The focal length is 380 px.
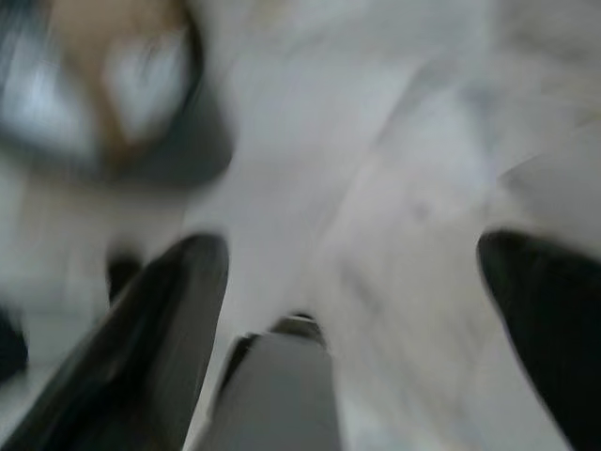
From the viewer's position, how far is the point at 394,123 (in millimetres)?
679

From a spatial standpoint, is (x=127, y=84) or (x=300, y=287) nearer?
(x=127, y=84)

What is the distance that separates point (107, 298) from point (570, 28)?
1.15 m

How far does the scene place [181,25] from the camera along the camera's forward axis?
450mm

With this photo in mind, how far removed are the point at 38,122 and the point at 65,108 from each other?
0.127 ft

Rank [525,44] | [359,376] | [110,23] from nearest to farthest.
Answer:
[110,23] < [359,376] < [525,44]

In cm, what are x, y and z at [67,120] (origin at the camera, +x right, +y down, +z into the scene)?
(-30.7, -13.5, 50.1)

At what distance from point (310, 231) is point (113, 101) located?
13.90 inches

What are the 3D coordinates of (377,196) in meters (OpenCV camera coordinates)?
(0.137, -0.044, 0.658)

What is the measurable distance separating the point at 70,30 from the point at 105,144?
142 mm

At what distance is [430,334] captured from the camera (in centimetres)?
62.0

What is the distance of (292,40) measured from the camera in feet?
2.35

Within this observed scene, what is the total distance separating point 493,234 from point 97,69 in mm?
488

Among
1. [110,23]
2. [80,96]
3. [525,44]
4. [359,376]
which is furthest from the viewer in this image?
[525,44]

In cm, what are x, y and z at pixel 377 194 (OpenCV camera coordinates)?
(13.7, -4.9, 65.9)

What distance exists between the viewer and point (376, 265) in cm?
64.1

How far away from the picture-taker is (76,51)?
1.399 ft

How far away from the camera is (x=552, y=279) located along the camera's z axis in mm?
72

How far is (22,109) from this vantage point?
18.56 inches

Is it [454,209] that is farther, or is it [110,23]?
[454,209]

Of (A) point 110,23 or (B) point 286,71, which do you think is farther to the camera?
(B) point 286,71

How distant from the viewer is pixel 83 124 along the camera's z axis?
1.683ft

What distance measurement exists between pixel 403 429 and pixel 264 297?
307 millimetres
